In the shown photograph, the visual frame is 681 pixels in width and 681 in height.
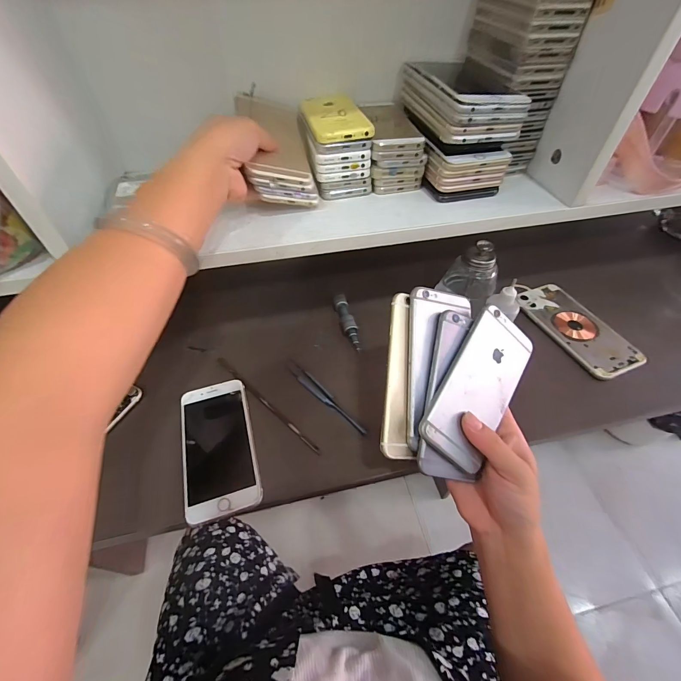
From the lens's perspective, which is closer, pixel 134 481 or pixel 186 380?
pixel 134 481

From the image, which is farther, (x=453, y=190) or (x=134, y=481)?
(x=453, y=190)

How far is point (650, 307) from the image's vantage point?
500 millimetres

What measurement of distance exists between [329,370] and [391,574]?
47.5 cm

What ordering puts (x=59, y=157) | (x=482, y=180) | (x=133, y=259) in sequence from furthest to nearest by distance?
(x=482, y=180) > (x=59, y=157) > (x=133, y=259)

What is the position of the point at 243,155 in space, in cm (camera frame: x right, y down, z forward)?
(-8.2, -15.7, 28.9)

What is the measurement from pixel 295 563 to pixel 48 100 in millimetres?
1112

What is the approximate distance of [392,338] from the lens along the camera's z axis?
0.28 meters

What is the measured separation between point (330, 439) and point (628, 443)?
1303 millimetres

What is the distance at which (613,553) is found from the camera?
99.4 cm

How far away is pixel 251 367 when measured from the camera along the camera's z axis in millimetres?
390

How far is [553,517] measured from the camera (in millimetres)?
1090

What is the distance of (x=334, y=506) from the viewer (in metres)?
1.05

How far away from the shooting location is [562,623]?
268 millimetres

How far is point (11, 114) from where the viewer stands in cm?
24.4

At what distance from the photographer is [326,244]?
1.091 feet

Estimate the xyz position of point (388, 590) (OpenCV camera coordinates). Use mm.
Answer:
(84, 436, 593)

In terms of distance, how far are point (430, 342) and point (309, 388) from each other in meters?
0.15

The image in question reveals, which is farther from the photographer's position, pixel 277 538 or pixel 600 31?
pixel 277 538

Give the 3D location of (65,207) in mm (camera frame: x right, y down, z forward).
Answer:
(-238, -115, 294)

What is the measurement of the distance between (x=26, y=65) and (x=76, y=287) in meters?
0.23

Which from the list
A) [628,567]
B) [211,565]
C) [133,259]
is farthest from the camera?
[628,567]

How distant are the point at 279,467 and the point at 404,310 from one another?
0.19m
